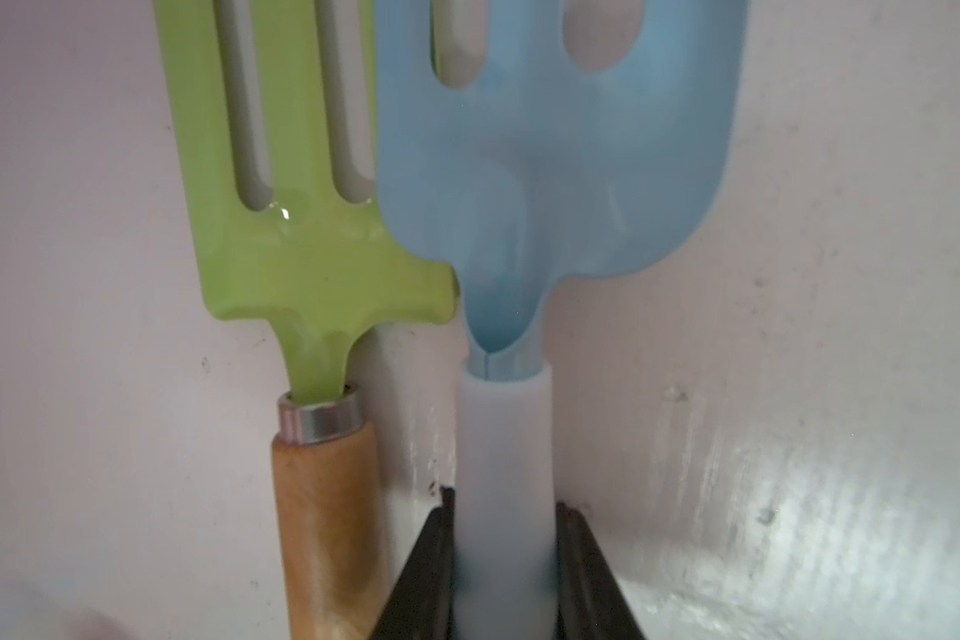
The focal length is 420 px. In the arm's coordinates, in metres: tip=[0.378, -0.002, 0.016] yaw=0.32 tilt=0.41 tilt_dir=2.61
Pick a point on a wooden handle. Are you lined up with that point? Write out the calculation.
Wooden handle: pixel (330, 528)
Going straight down, the gripper lands at: (499, 533)
Error right in the picture ≈ -0.034 m
Error up in the picture ≈ 0.004 m
Picture right, in the arm's axes = (cos(yaw), sin(yaw)) = (cos(0.32), sin(0.32)) = (0.949, 0.315)
Picture up, in the arm's axes = (-sin(yaw), cos(yaw)) = (-0.315, 0.949)
Move = error right × picture right + error up × picture up = -0.034 × (0.949, 0.315) + 0.004 × (-0.315, 0.949) = (-0.034, -0.007) m
New position = tip + move = (0.378, -0.002) + (-0.034, -0.007) = (0.344, -0.009) m
Distance to move = √((-0.034)² + (-0.007)²) = 0.035 m
Lined up (within 0.02 m)? 0.035 ≥ 0.02, so no
